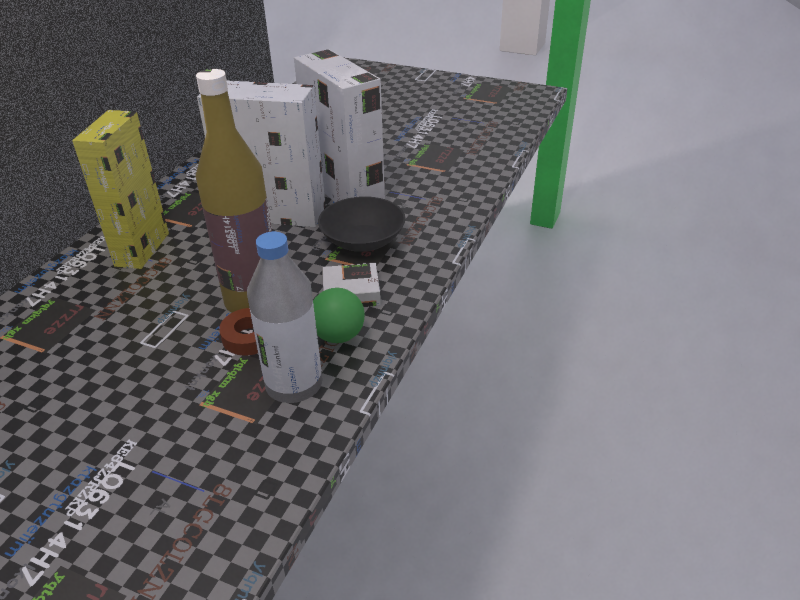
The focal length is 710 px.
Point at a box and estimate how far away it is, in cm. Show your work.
Position in the image: (355, 281)
Opposite edges: (323, 288), (378, 284)
Apparent size = √((378 − 323)² + (288 − 284)²) = 55 px
Real size ≈ 7.1 cm
Depth = focal length × real size ÷ apparent size = 710 × 7.1 ÷ 55 = 91.7 cm
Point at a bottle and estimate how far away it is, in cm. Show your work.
Position in the image: (230, 193)
Opposite edges: (200, 195), (263, 181)
Apparent size = √((263 − 200)² + (195 − 181)²) = 65 px
Real size ≈ 7.2 cm
Depth = focal length × real size ÷ apparent size = 710 × 7.2 ÷ 65 = 78.6 cm
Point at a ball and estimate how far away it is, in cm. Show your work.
Position in the image: (338, 315)
Opposite edges: (336, 288), (343, 341)
Apparent size = √((343 − 336)² + (341 − 288)²) = 53 px
Real size ≈ 6.2 cm
Depth = focal length × real size ÷ apparent size = 710 × 6.2 ÷ 53 = 83.1 cm
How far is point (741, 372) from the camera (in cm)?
176.3
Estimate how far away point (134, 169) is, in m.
0.946
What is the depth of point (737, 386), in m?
1.726
